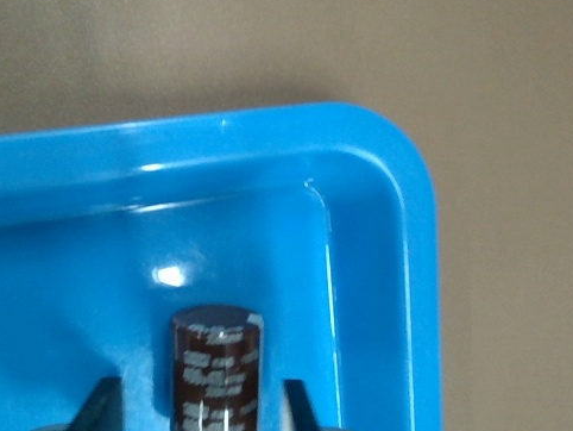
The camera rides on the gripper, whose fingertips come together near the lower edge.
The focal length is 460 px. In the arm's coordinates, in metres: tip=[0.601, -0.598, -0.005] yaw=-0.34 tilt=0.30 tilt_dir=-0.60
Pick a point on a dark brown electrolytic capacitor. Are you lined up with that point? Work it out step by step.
Dark brown electrolytic capacitor: pixel (215, 391)
Spot straight below the gripper: (200, 418)
Offset right in the picture ≈ 0.000 m
Offset up in the picture ≈ 0.022 m
Picture right, in the arm's axes = (cos(yaw), sin(yaw)) = (cos(-0.34), sin(-0.34)) = (0.943, -0.333)
Picture up, in the arm's axes = (-sin(yaw), cos(yaw)) = (0.333, 0.943)
Move = offset right × picture right + offset up × picture up = 0.000 × (0.943, -0.333) + 0.022 × (0.333, 0.943) = (0.007, 0.021) m
Target = tip + move = (0.601, -0.598) + (0.007, 0.021) = (0.608, -0.577) m
Length of the move = √(0.007² + 0.021²) = 0.022 m
Lined up (within 0.02 m)? 0.022 ≥ 0.02, so no
